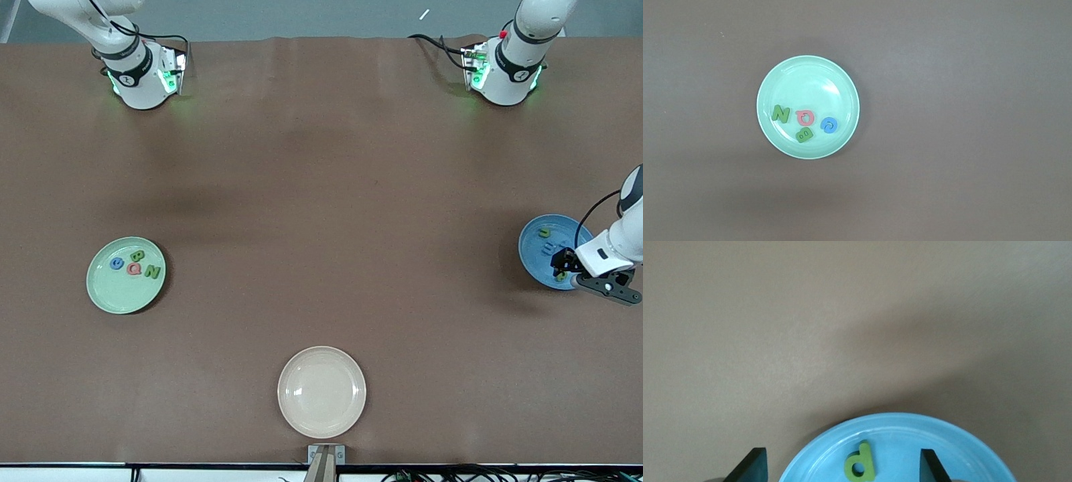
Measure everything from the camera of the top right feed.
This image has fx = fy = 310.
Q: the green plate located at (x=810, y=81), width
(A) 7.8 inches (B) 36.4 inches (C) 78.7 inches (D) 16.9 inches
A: (A)
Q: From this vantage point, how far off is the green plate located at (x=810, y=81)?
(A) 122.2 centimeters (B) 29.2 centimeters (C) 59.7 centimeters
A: (C)
